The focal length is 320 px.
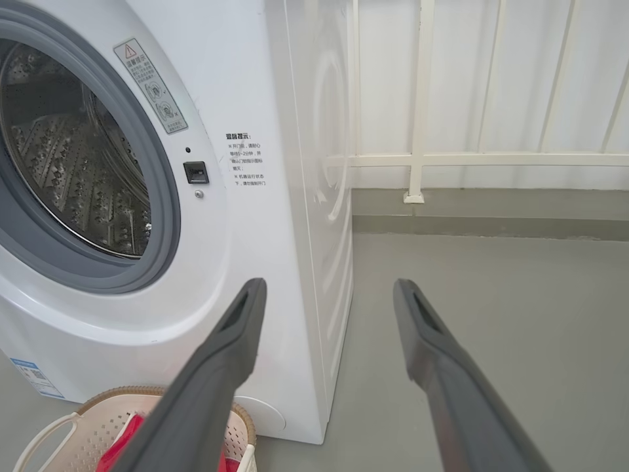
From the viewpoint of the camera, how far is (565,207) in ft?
3.677

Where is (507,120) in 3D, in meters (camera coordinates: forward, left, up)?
(1.129, -0.665, 0.398)

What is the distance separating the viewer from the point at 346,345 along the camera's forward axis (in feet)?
2.409

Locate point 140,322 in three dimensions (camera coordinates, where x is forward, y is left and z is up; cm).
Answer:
(47.6, 26.3, -13.0)

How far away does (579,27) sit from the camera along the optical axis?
0.969 m

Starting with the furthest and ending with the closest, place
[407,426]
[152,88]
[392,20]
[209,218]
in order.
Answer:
[392,20], [407,426], [209,218], [152,88]

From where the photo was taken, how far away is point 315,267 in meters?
0.410

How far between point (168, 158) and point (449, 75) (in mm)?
1083

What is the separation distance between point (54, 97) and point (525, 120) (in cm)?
132.7

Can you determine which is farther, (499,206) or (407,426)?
(499,206)

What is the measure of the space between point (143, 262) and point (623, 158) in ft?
4.661

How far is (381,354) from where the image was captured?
707mm

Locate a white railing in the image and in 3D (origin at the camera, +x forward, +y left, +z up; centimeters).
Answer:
(490, 157), at (116.2, -62.5, 27.9)

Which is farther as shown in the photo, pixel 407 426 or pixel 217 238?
pixel 407 426

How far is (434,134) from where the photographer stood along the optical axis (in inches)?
47.48

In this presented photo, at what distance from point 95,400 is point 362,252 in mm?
830

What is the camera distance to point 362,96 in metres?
1.196

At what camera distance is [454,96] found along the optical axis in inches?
44.80
